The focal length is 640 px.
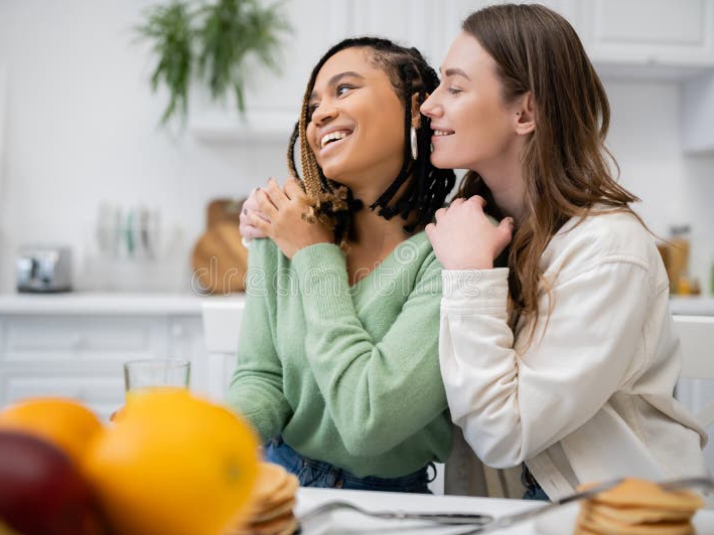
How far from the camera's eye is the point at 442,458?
1.04 m

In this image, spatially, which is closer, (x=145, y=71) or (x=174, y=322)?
(x=174, y=322)

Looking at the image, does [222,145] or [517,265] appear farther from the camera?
[222,145]

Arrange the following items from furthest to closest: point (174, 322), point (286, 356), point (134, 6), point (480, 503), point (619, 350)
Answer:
point (134, 6), point (174, 322), point (286, 356), point (619, 350), point (480, 503)

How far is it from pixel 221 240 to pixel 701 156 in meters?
2.30

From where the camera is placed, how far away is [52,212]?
9.66 ft

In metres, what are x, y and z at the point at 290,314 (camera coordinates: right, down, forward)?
(-0.11, 0.08, 1.09)

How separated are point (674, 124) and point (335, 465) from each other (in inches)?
108

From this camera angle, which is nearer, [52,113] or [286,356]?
[286,356]

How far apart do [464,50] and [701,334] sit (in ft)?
2.04

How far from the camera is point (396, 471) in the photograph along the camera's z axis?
1.01m

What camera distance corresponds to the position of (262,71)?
2.63 metres

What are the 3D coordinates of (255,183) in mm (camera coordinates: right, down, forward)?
(-480, -396, 3008)

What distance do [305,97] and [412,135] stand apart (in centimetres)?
22

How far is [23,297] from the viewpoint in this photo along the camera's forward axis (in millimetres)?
2494

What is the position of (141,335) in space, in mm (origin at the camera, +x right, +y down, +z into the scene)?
(-809, 255, 2388)

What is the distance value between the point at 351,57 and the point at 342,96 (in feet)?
0.26

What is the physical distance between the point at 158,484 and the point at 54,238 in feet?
9.68

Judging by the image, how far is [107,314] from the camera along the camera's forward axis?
7.77 feet

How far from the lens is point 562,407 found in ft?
2.74

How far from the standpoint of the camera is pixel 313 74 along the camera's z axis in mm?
1191

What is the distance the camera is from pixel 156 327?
2387 millimetres

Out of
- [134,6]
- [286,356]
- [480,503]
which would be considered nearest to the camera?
[480,503]
